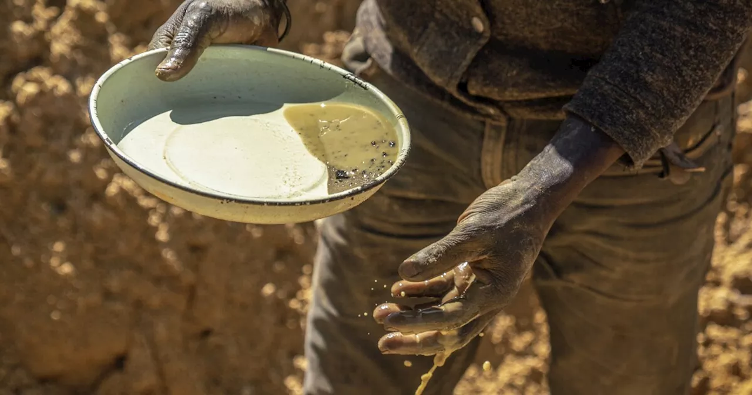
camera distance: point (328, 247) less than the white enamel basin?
nope
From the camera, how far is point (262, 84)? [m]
1.32
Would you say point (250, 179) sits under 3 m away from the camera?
yep
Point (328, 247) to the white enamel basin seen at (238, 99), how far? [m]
0.27
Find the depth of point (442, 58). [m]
1.33
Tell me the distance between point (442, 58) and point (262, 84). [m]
0.18
